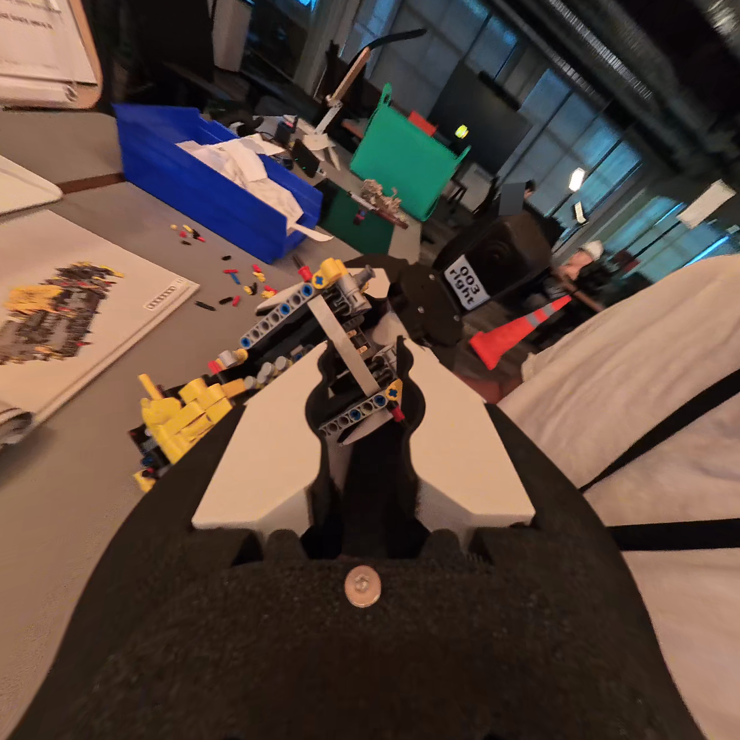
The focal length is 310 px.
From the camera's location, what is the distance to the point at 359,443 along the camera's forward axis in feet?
1.301

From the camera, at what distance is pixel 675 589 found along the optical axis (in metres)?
0.197

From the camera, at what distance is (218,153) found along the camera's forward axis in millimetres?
520

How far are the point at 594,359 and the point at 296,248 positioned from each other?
57.9 centimetres

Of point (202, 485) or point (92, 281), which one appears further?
point (92, 281)

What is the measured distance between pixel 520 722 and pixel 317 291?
143 millimetres

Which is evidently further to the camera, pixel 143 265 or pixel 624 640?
pixel 143 265

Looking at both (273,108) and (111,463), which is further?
(273,108)

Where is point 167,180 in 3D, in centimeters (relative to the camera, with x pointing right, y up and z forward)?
(-32.6, 30.5, 50.0)

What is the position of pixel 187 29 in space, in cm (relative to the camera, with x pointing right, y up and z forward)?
(-64.1, 119.9, 109.2)

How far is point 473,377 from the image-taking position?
224.2 centimetres

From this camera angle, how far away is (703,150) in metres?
4.399

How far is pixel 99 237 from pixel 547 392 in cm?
59.2

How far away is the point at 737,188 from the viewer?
437.0cm

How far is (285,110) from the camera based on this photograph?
55.59 inches

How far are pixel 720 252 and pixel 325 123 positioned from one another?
626.6cm

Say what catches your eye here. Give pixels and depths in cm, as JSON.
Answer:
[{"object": "open instruction booklet", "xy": [80, 312], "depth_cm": 33.0}, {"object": "blue bin", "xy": [208, 188], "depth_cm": 49.5}]

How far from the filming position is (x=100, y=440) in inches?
10.59
